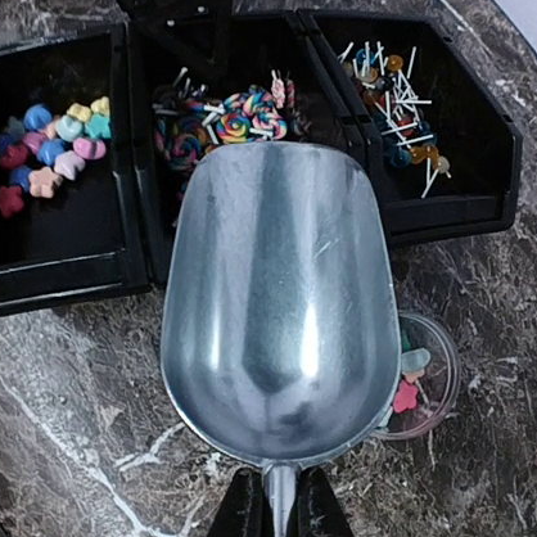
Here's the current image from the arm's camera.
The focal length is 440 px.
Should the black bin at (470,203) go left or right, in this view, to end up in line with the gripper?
left

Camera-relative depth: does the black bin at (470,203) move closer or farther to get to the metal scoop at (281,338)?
closer

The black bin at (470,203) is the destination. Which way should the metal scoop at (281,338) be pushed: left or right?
right

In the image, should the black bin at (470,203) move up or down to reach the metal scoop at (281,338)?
down

